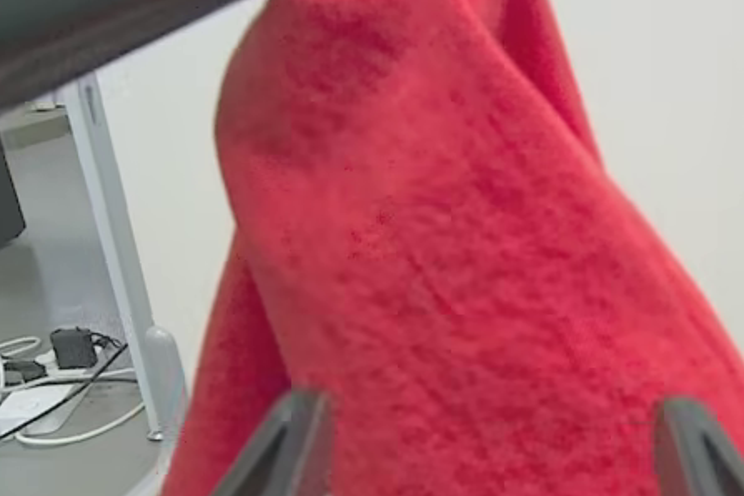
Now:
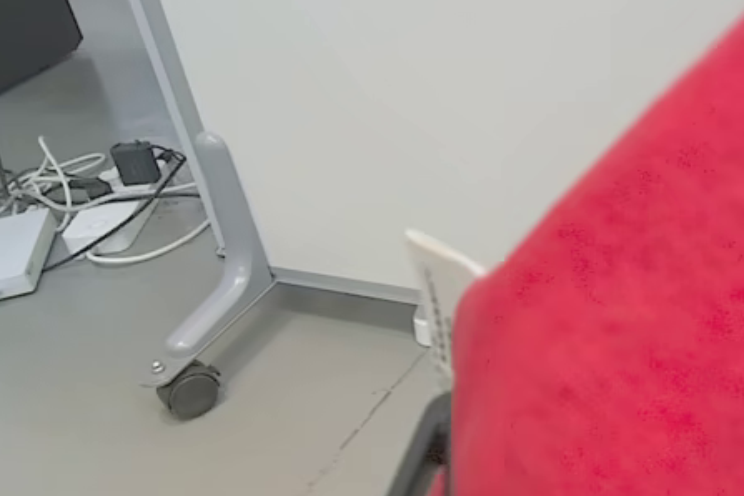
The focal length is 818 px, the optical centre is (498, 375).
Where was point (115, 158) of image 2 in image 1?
[53, 343]
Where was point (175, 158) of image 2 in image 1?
[114, 346]
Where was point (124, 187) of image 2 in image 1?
[59, 370]
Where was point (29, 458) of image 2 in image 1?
out of view
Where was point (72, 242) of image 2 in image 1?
[2, 422]
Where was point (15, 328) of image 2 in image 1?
out of view
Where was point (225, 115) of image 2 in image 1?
[176, 313]
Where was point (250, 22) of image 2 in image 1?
[209, 235]
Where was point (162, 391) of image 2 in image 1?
out of view
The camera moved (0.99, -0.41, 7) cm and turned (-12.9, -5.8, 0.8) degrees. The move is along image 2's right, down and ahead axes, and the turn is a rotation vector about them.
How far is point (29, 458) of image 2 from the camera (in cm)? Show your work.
Match in image 1: out of view, so can't triangulate
Estimated depth ≈ 87.1 cm
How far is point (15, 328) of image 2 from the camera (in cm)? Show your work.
Match in image 1: out of view, so can't triangulate
Estimated depth ≈ 106.9 cm
